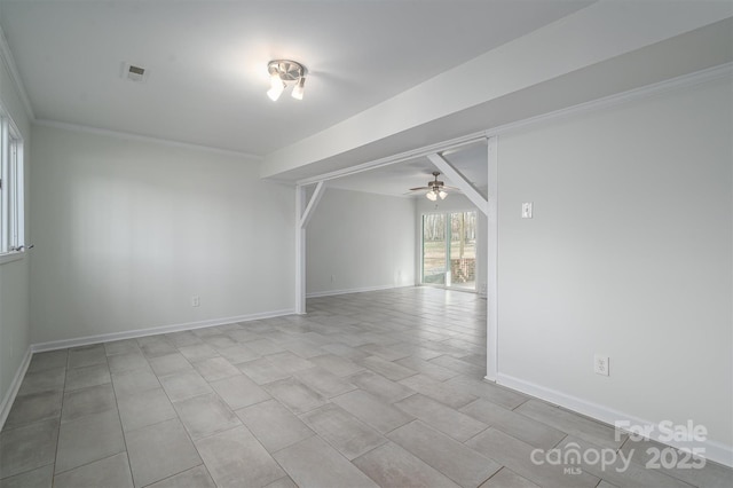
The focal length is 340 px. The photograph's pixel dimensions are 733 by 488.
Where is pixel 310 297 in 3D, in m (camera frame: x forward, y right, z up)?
(7.44, -1.22, -1.17)

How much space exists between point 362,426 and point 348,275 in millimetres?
5931

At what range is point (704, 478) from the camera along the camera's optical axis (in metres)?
1.78

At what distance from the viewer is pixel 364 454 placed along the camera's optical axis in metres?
1.96

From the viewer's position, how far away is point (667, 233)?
211cm

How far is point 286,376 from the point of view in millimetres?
3100

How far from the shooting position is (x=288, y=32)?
2.14 m

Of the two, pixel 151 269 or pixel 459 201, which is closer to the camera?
pixel 151 269

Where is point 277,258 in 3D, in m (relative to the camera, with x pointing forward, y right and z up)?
(5.58, -1.46, -0.24)

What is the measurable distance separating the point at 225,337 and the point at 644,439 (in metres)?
4.17

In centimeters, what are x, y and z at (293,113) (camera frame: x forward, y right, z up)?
(350, -75, 134)

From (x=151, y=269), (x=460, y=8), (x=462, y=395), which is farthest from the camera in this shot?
(x=151, y=269)

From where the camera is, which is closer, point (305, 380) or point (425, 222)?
point (305, 380)

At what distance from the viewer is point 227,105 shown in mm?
3303

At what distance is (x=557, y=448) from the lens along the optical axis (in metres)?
2.02

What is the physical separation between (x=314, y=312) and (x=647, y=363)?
4.62 meters

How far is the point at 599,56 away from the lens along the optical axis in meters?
1.83

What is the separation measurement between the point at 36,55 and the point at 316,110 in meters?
2.09

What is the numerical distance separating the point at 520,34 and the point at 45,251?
501 centimetres

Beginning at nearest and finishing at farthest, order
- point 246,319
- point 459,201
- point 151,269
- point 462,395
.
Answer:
point 462,395
point 151,269
point 246,319
point 459,201

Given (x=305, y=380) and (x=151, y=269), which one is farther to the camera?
(x=151, y=269)

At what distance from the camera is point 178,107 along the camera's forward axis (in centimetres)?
334

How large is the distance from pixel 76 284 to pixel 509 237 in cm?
474
